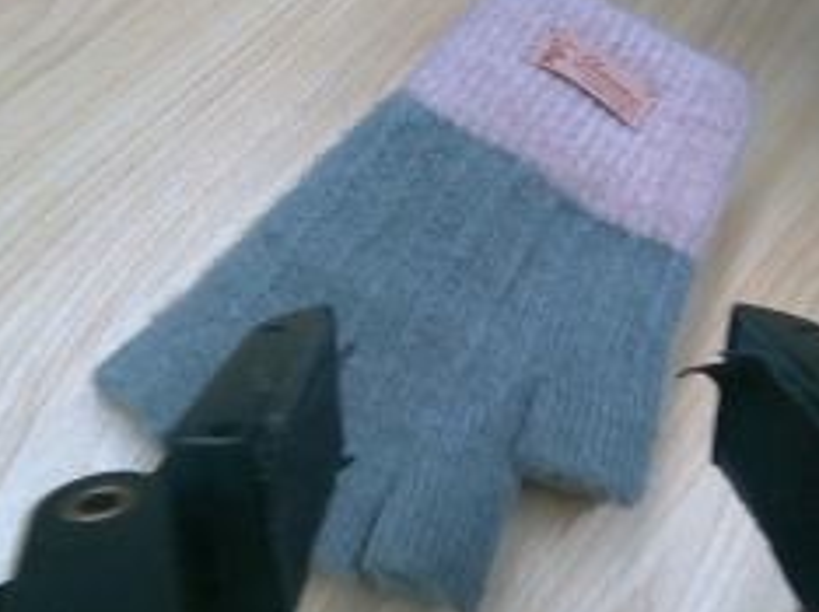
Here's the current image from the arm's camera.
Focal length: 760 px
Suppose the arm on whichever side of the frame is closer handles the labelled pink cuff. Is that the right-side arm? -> Yes
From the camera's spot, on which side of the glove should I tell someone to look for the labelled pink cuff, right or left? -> Right
